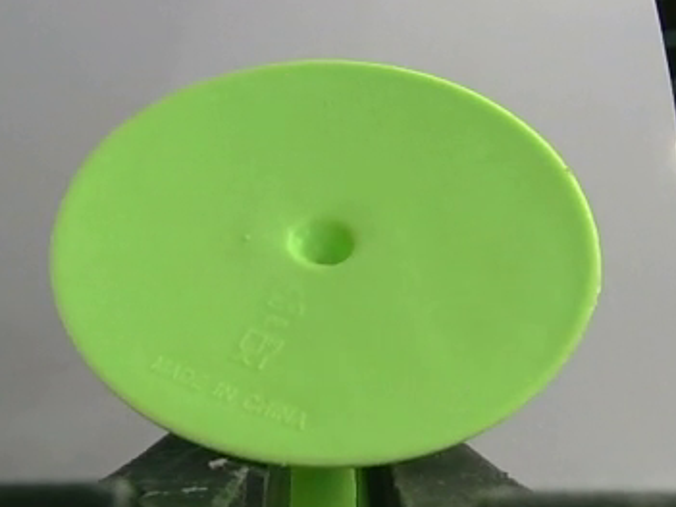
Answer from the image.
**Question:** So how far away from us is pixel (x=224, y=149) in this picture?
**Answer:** That's 4.5 inches.

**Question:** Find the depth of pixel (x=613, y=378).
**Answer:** I'd estimate 27.2 inches.

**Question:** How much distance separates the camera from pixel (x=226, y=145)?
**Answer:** Its depth is about 4.6 inches.

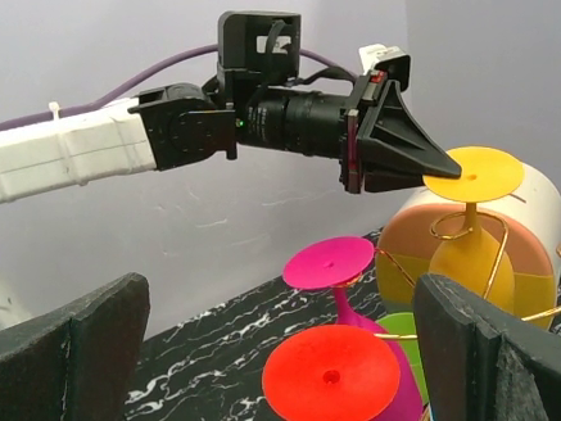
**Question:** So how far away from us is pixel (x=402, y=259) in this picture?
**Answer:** That's 25.8 inches.

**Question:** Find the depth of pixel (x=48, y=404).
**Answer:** I'd estimate 3.6 inches.

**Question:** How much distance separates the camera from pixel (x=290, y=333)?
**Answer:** Its depth is about 32.4 inches.

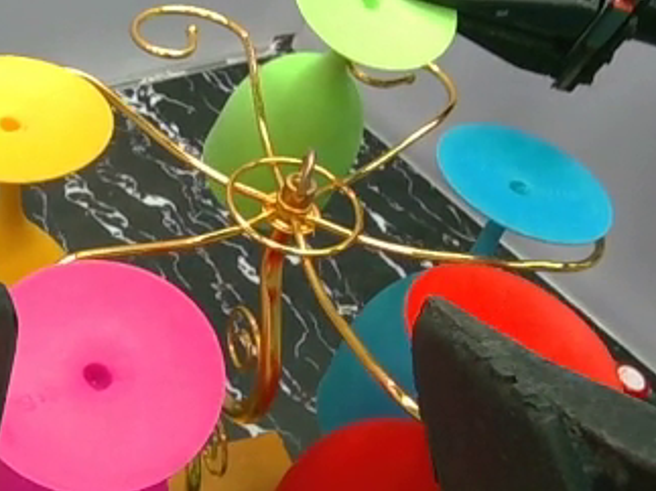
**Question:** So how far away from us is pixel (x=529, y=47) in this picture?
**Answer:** That's 14.4 inches.

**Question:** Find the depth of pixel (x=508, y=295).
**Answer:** I'd estimate 11.3 inches.

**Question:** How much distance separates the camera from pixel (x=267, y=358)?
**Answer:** Its depth is about 13.8 inches.

